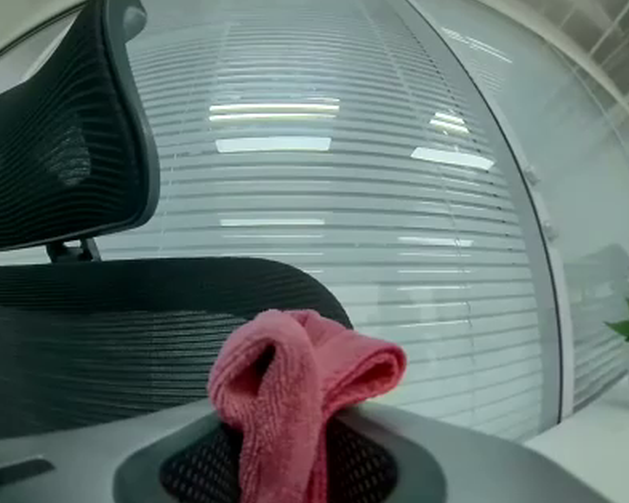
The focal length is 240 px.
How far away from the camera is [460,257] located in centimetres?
28.1

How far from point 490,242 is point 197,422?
0.366m

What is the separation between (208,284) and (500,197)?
40.2cm

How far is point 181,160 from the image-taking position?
0.920ft

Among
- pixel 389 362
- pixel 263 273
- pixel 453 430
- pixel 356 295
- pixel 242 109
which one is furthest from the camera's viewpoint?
pixel 242 109

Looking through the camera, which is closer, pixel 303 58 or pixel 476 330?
pixel 476 330

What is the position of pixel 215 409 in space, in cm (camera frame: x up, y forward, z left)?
(-5.9, 7.4, 3.6)

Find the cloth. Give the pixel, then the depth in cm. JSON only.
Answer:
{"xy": [287, 433], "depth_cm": 6.7}

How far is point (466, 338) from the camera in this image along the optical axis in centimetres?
25.1

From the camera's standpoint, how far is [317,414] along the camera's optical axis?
0.073 meters

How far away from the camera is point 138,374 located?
0.410 feet

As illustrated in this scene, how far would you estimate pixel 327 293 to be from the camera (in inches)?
5.47

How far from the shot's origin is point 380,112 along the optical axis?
0.341 m

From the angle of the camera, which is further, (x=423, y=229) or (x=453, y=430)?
(x=423, y=229)

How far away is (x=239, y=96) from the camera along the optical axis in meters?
0.322

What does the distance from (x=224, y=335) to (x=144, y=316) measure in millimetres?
62

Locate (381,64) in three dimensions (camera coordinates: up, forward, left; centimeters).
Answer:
(34.2, 39.0, -13.0)

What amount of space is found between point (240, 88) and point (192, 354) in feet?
1.229
